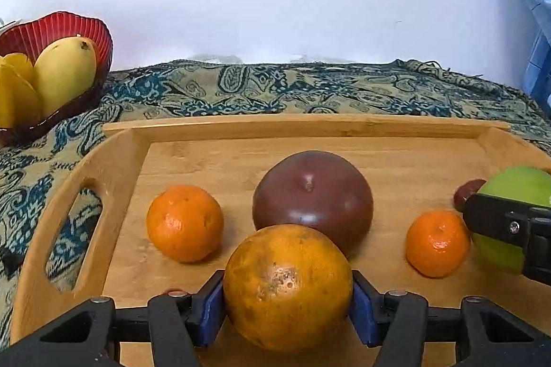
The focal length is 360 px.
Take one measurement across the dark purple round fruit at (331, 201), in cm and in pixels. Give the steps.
True span ≈ 6.0 cm
Edges: (260, 181), (372, 214)
Apparent span = √((372 - 260)² + (214 - 181)²) = 117 px
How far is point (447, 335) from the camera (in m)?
0.090
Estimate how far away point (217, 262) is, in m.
0.190
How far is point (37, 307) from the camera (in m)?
0.130
